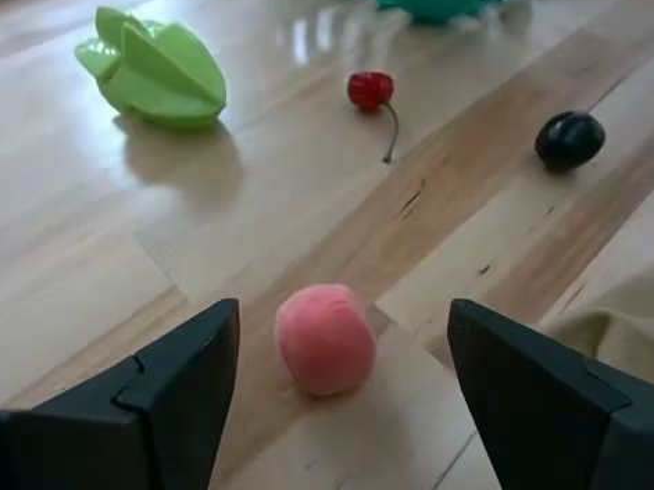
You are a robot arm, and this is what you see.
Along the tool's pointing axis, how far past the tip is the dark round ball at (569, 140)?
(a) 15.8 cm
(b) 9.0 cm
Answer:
(b) 9.0 cm
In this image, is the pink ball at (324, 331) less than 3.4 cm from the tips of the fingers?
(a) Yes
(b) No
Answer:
(a) Yes
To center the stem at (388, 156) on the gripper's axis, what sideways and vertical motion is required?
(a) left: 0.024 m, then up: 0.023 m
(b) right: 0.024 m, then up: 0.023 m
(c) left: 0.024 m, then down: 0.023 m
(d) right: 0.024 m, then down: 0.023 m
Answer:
(b) right: 0.024 m, then up: 0.023 m
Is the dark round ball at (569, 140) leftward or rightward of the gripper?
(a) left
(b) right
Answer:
(b) right
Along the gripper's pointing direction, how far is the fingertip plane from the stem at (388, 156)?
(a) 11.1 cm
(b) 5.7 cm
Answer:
(a) 11.1 cm
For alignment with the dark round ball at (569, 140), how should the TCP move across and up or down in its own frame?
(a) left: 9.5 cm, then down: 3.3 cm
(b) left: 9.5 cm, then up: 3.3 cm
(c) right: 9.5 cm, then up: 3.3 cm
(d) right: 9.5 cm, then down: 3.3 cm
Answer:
(c) right: 9.5 cm, then up: 3.3 cm
